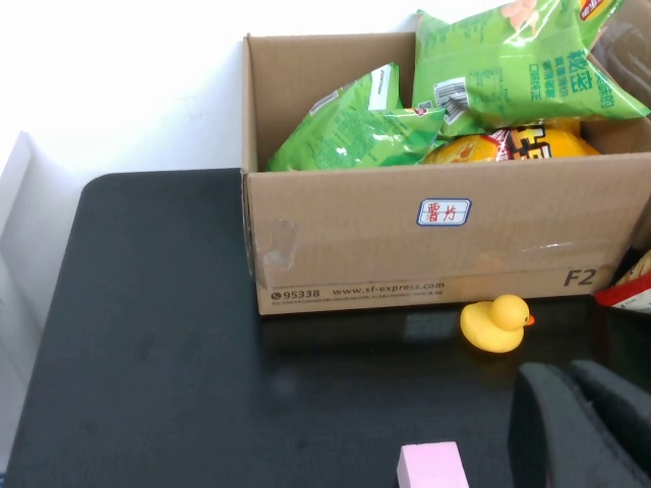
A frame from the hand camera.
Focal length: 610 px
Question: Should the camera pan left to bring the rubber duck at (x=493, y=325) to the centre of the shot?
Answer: no

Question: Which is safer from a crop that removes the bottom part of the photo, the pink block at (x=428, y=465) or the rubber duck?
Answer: the rubber duck

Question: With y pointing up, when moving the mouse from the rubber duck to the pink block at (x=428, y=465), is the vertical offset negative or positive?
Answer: negative

